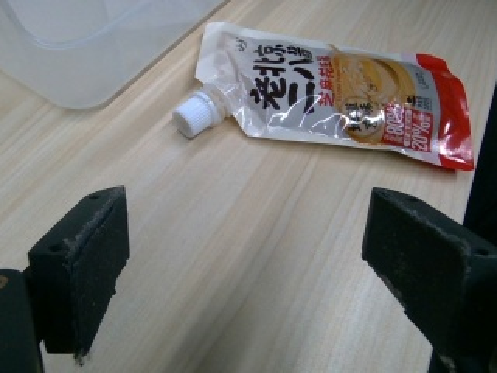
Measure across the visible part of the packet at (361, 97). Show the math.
Real size ≈ 15.6 cm
Opposite edges: (197, 78), (467, 110)
Size in pixels = sqrt((467 - 197)^2 + (110 - 78)^2) = 272 px
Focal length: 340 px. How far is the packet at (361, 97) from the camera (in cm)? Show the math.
Distance = focal length * real size / size in pixels = 340 * 15.6 / 272 = 19.5 cm
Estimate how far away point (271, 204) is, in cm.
16.8
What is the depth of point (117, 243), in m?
0.090
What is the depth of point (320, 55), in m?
0.207
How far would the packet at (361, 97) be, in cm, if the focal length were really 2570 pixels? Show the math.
Distance = focal length * real size / size in pixels = 2570 * 15.6 / 272 = 147.4 cm
